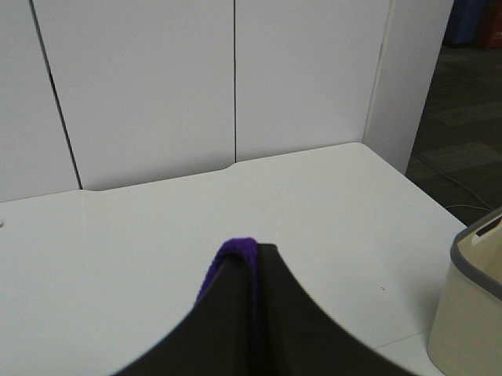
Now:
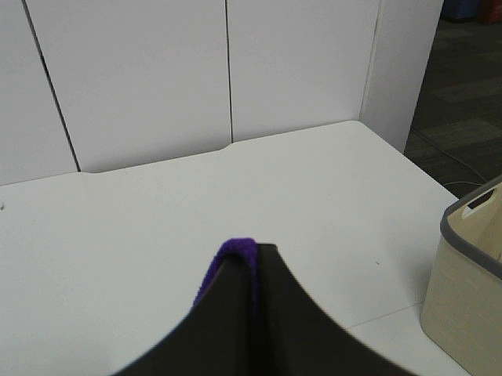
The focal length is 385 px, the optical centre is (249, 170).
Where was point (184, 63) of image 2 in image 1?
[190, 83]
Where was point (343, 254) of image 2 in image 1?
[348, 279]
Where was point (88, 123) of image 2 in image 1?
[92, 140]
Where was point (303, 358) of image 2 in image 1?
on the gripper
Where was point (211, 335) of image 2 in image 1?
on the gripper
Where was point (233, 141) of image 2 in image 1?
[236, 160]
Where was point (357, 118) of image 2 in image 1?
[360, 140]
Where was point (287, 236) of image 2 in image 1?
[291, 258]
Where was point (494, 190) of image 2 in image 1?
[501, 218]
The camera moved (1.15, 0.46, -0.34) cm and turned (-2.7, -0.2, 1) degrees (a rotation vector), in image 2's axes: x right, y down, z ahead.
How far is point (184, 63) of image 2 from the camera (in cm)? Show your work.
Match in image 1: (190, 83)
Lens distortion: small
Corrected for the turn = (190, 83) rotated by (2.7, 0.2, -1) degrees = (189, 65)
Shift in x = 189 - 184 = 5 px, too small to triangulate
Depth by eye ≈ 81.9 cm
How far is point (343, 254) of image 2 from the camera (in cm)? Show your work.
Match in image 1: (348, 279)
Lens distortion: small
Corrected for the turn = (348, 279) rotated by (2.7, 0.2, -1) degrees = (350, 258)
Shift in x = 350 - 343 = 7 px, too small to triangulate
Depth by eye ≈ 66.8 cm
